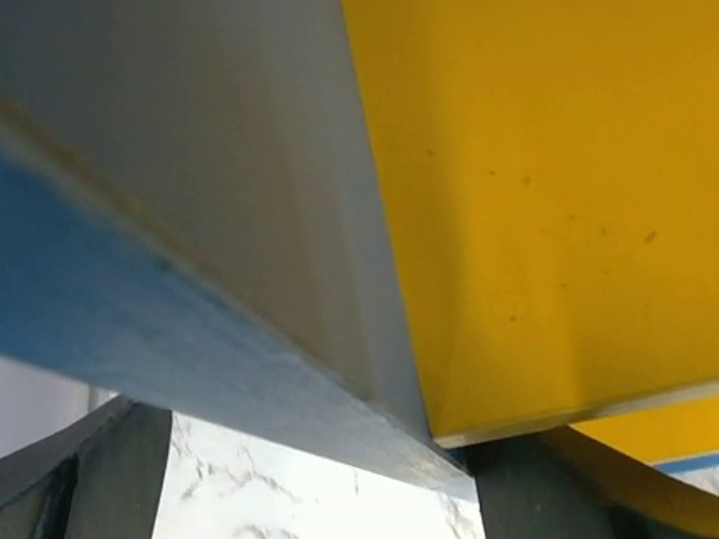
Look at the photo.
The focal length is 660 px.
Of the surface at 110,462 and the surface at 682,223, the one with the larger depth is the surface at 110,462.
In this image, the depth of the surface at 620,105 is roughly 3 in.
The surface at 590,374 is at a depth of 3 in.
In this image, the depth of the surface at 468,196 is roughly 3 in.
